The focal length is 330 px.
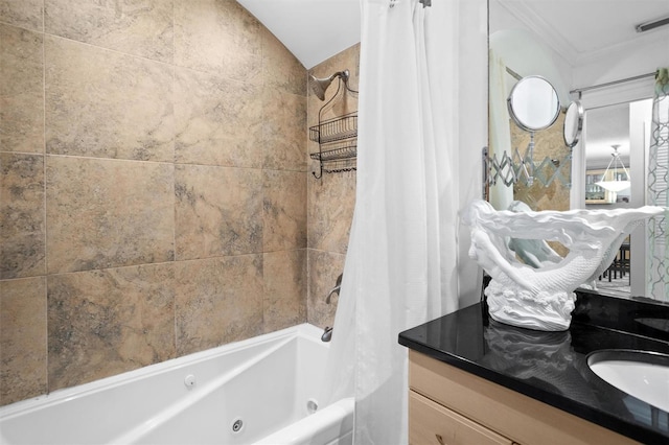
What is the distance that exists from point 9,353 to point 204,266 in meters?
0.78

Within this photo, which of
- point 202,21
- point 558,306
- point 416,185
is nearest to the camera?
point 558,306

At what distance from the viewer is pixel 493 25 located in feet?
3.88

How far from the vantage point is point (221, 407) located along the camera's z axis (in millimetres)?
1670

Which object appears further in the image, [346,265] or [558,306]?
[346,265]

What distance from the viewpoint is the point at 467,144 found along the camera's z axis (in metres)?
1.26

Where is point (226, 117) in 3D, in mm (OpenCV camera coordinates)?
(-581, -564, 1793)

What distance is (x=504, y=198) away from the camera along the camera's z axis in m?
1.20

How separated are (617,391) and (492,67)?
3.44 ft

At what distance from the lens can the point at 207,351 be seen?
5.76 feet

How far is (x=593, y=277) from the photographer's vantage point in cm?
96

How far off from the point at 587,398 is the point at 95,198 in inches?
68.8

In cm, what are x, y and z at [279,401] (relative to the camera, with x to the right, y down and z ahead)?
(-31, 101, 189)

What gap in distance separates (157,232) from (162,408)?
82cm

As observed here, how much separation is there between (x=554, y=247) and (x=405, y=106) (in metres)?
0.66

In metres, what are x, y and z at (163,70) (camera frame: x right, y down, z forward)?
(-0.81, -0.72, 1.58)

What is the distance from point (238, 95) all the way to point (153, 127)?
19.5 inches

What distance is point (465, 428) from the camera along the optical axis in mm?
736

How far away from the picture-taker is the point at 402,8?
1.12m

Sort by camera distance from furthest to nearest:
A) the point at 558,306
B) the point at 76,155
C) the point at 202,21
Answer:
1. the point at 202,21
2. the point at 76,155
3. the point at 558,306

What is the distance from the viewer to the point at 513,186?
118 centimetres

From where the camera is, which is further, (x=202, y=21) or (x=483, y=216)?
(x=202, y=21)

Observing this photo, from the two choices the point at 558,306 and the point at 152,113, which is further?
the point at 152,113
